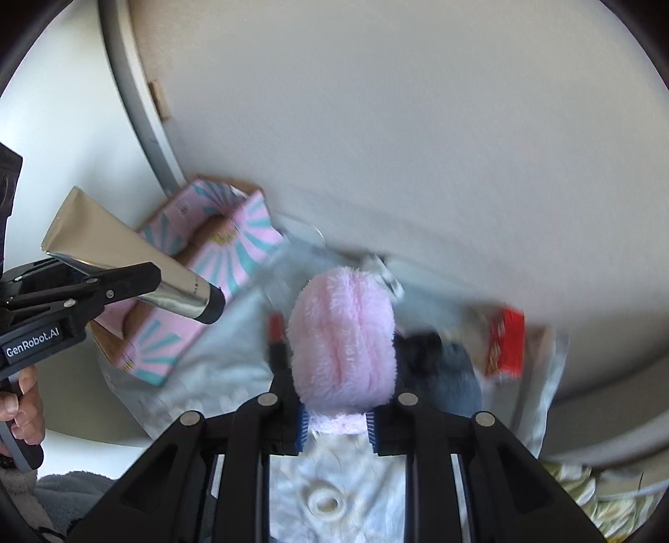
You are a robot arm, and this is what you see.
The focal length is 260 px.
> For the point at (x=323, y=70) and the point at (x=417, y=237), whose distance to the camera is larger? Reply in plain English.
The point at (x=417, y=237).
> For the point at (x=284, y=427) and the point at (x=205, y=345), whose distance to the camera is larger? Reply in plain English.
The point at (x=205, y=345).
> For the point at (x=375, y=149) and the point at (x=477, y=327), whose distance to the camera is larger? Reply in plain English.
The point at (x=477, y=327).
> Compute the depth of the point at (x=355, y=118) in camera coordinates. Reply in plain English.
21 centimeters from the camera.
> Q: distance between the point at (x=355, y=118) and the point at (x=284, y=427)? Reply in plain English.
That's roughly 25 centimeters.
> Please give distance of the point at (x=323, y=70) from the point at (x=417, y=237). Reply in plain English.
21 centimeters or so.
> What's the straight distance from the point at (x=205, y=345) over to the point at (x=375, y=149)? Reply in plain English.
I'd say 32 centimeters.
